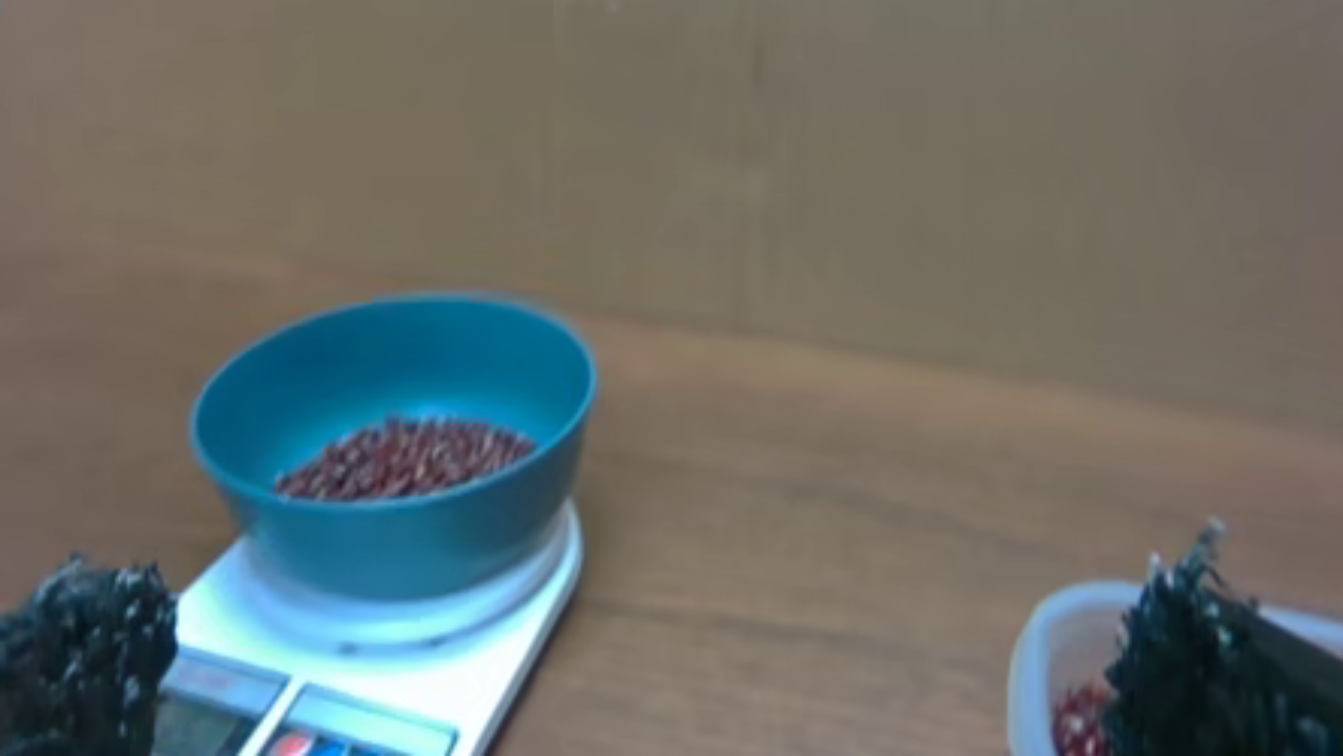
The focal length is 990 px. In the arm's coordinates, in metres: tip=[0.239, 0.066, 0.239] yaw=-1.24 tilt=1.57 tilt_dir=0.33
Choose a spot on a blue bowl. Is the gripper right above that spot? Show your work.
Blue bowl: at (470, 358)
Where the gripper would land: below the image
Error right in the image: about -0.094 m
Error up in the image: about 0.359 m
Image right, in the arm's axes = (cos(yaw), sin(yaw)) = (cos(-1.24), sin(-1.24)) = (0.325, -0.946)
Image up, in the arm's axes = (-sin(yaw), cos(yaw)) = (0.946, 0.325)
Move = error right * image right + error up * image up = -0.094 * (0.325, -0.946) + 0.359 * (0.946, 0.325) = (0.309, 0.206) m
New position = tip + move = (0.239, 0.066) + (0.309, 0.206) = (0.548, 0.272) m
Distance to move = sqrt(0.309^2 + 0.206^2) = 0.371 m
Lined up (within 0.02 m)? 0.371 >= 0.02, so no
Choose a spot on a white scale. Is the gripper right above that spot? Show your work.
White scale: at (337, 700)
Where the gripper would land: below the image
Error right in the image: about -0.118 m
Error up in the image: about 0.193 m
Image right, in the arm's axes = (cos(yaw), sin(yaw)) = (cos(-1.24), sin(-1.24)) = (0.325, -0.946)
Image up, in the arm's axes = (-sin(yaw), cos(yaw)) = (0.946, 0.325)
Move = error right * image right + error up * image up = -0.118 * (0.325, -0.946) + 0.193 * (0.946, 0.325) = (0.144, 0.174) m
New position = tip + move = (0.239, 0.066) + (0.144, 0.174) = (0.383, 0.240) m
Distance to move = sqrt(0.144^2 + 0.174^2) = 0.226 m
Lined up (within 0.02 m)? 0.226 >= 0.02, so no
